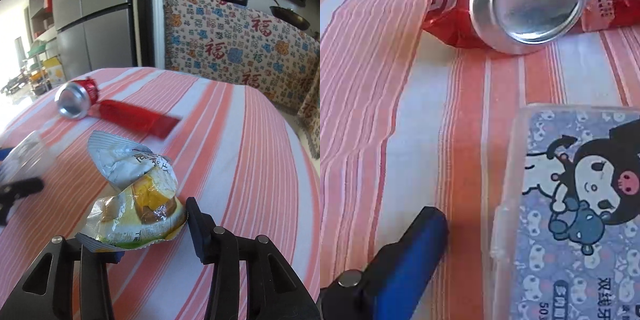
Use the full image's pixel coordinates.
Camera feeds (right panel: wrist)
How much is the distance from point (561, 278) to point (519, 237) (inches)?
0.6 inches.

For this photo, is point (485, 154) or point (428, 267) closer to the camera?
Point (428, 267).

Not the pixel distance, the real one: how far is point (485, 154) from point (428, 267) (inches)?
2.1 inches.

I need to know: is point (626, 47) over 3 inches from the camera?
Yes.

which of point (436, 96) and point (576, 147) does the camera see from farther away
Point (436, 96).

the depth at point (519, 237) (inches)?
3.4 inches.

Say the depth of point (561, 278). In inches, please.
3.1 inches.

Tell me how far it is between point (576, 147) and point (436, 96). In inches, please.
3.5 inches.

